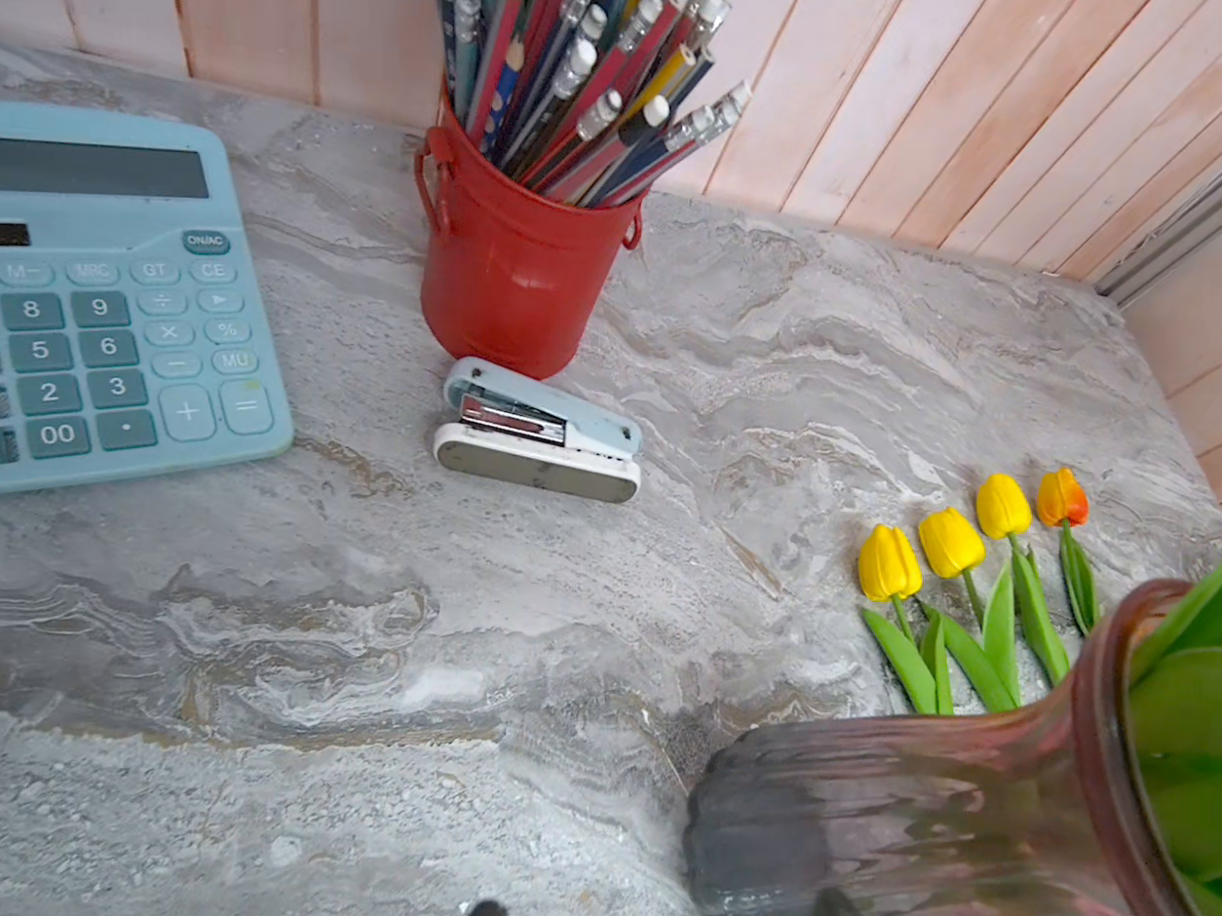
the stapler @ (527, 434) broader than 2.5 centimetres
yes
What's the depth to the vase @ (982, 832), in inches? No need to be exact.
7 inches
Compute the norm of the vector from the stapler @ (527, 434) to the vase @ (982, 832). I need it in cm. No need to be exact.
24 centimetres
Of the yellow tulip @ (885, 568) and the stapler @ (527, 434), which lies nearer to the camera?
the stapler
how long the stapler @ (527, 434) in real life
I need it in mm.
91 millimetres
